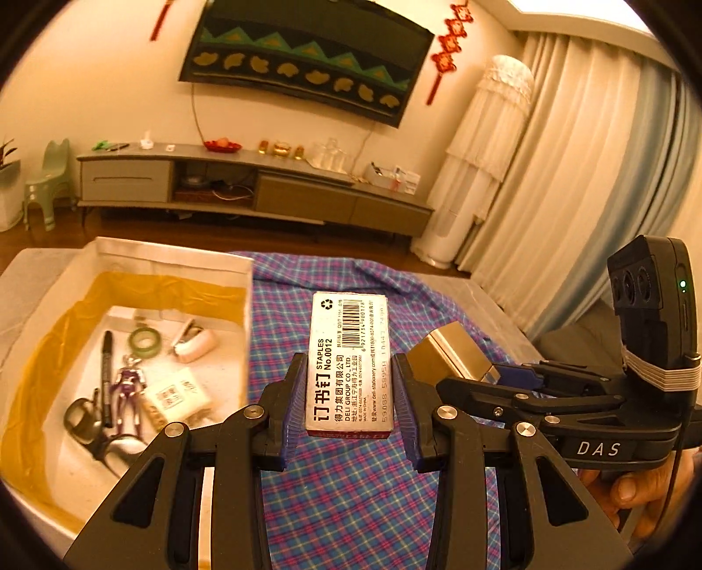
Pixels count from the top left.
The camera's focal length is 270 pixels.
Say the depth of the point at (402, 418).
8.9 cm
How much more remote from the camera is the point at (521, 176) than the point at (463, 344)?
139.9 cm
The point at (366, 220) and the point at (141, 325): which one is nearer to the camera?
the point at (141, 325)
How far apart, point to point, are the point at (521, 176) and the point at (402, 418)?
211.4 cm
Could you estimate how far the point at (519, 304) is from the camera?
161.7 cm
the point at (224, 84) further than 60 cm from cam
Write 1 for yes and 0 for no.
1
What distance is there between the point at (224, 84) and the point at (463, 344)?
166.4 cm
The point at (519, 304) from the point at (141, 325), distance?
199.0 cm
